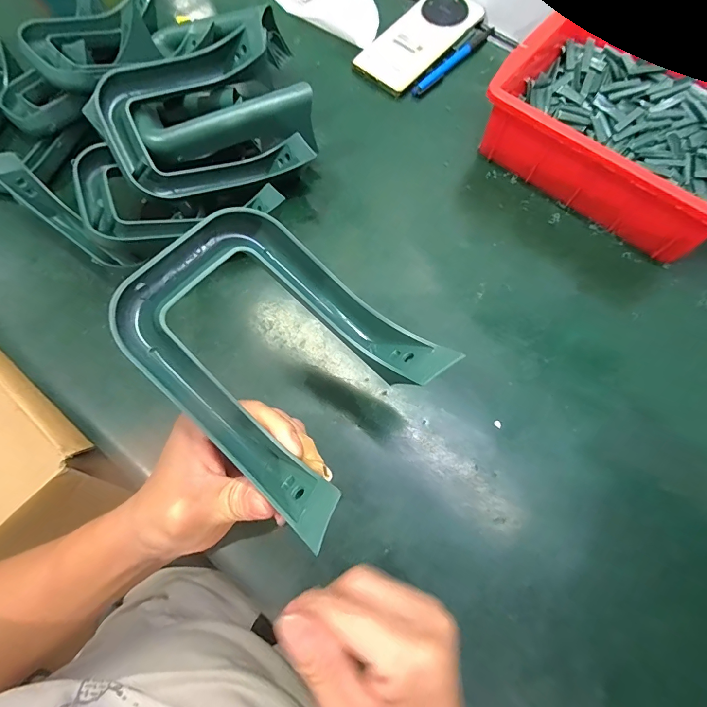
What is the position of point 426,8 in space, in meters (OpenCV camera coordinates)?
(0.088, -0.414, 0.466)

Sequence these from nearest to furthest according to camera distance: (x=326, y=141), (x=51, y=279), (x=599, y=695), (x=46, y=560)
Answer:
(x=46, y=560), (x=599, y=695), (x=51, y=279), (x=326, y=141)

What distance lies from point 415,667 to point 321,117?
1.607 feet

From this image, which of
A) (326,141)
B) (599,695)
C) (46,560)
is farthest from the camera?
(326,141)

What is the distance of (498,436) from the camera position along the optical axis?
1.068ft

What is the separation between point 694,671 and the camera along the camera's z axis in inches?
10.58

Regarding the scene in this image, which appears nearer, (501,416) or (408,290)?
(501,416)

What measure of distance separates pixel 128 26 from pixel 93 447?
41.7 centimetres

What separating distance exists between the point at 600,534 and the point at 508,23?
55.7 centimetres

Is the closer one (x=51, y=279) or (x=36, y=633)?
(x=36, y=633)

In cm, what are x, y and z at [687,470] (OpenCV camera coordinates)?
(27.0, 9.5, 31.4)

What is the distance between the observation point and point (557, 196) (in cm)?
39.1

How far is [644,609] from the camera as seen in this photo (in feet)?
0.924

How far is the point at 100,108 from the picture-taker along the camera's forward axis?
0.328 m

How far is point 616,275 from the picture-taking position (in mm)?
370

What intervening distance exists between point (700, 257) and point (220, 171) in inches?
18.43

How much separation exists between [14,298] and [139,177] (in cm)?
17.1

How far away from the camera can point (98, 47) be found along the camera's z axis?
1.344ft

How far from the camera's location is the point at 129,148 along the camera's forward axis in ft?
1.134

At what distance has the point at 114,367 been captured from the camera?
33.8 centimetres

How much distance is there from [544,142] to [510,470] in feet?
0.978

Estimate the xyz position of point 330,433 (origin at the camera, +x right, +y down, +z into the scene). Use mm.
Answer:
(-19, 67, 324)

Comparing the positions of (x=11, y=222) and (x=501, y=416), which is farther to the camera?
(x=11, y=222)
